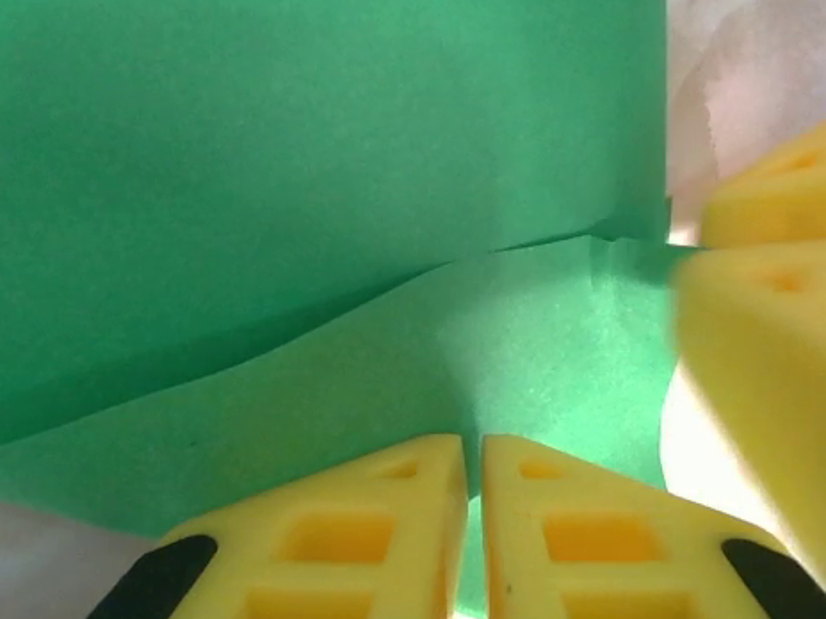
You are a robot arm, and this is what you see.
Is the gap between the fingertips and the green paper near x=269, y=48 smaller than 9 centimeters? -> Yes.
